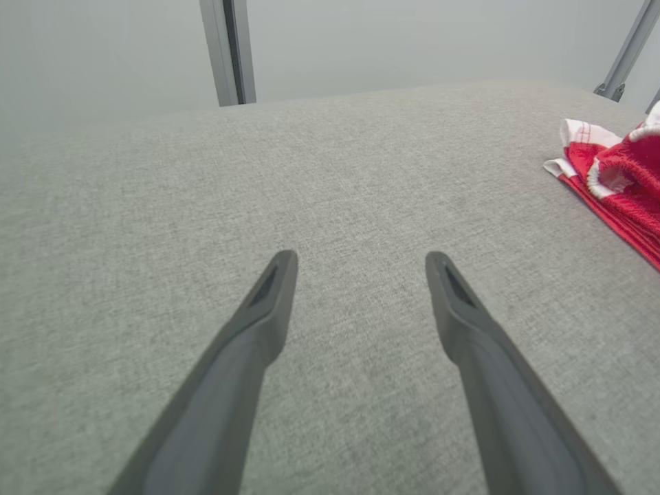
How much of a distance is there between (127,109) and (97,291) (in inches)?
19.26

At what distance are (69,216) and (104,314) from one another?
7.0 centimetres

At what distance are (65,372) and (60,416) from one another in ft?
0.047

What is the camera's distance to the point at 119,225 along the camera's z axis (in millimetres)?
167

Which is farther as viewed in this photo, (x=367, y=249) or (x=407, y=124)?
(x=407, y=124)

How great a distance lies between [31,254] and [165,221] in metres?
0.054

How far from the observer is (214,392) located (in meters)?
0.066

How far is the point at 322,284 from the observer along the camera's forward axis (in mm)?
142

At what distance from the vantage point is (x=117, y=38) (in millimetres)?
462

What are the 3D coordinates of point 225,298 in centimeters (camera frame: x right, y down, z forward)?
(-4.0, 2.0, 13.7)

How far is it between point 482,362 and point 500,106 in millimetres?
300

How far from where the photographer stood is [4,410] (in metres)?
0.109

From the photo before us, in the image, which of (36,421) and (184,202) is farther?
(184,202)

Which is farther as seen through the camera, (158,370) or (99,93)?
(99,93)

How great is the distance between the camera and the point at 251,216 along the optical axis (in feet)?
0.562

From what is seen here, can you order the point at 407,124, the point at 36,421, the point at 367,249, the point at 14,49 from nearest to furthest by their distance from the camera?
the point at 36,421 < the point at 367,249 < the point at 407,124 < the point at 14,49

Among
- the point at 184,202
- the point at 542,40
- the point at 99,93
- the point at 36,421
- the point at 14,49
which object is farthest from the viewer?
the point at 542,40

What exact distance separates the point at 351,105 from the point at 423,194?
130mm

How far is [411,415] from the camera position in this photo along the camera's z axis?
10.7cm

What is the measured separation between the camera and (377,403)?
0.109 metres

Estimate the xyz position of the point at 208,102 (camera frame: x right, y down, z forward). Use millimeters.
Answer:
(-193, -232, 555)

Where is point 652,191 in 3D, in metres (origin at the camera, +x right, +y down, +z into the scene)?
(0.174, -0.030, 0.158)

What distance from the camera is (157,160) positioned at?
210mm
